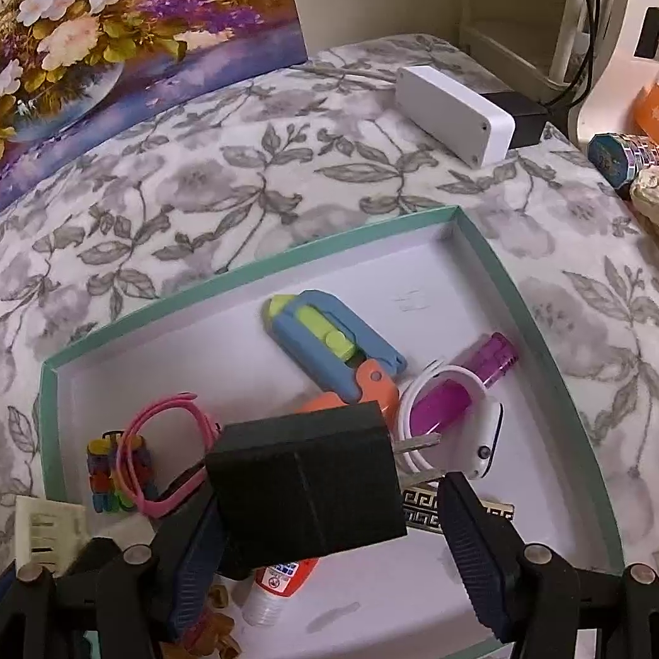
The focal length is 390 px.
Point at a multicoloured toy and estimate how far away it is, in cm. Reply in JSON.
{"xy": [101, 451], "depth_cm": 17.5}
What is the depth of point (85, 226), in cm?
28.0
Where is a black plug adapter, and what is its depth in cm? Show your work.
Pixel: (304, 485)
Opposite edges: (218, 500), (395, 469)
Size in pixels = √((395 - 218)² + (500 - 469)²) = 180 px
Physical size ≈ 5.0 cm
Distance from the camera = focal length × physical size / size in pixels = 390 × 5.0 / 180 = 10.8 cm
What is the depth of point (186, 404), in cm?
19.0
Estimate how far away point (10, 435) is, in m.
0.225
